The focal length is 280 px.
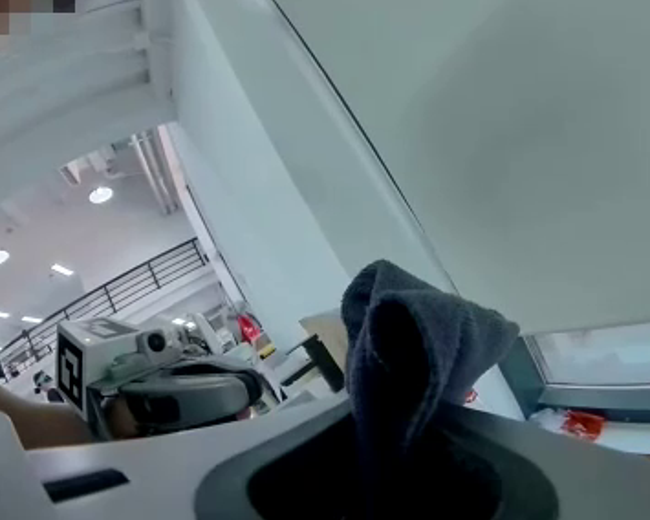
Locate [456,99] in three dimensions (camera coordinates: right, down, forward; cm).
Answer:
(22.0, -28.9, 40.9)

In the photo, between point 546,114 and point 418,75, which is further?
point 418,75

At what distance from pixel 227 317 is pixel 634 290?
648.3 cm

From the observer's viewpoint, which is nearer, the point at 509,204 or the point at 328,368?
the point at 509,204

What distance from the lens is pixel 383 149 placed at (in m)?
0.626

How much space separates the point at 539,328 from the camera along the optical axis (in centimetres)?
43.0

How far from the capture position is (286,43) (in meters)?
0.719

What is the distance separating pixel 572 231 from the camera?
1.040 feet

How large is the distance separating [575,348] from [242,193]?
1.255 metres

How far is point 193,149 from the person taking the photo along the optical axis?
5.547 ft

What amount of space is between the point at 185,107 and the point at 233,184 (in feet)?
2.544

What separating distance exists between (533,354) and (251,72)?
112.0 cm

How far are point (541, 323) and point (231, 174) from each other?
44.72 inches

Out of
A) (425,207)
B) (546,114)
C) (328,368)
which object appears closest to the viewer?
(546,114)

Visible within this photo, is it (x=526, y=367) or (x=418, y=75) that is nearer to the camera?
(x=418, y=75)

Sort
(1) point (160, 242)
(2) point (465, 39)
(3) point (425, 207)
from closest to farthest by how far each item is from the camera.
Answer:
(2) point (465, 39) < (3) point (425, 207) < (1) point (160, 242)

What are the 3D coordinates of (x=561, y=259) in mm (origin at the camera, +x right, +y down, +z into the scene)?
(385, -3, 348)

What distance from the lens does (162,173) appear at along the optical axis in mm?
6196

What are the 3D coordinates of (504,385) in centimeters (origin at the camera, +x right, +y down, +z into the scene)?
(47.8, 35.2, 60.7)

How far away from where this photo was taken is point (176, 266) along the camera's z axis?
23.582 feet

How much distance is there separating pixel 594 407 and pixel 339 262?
2.443 feet

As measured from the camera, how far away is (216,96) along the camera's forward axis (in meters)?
0.844

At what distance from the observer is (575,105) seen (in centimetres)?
24.5
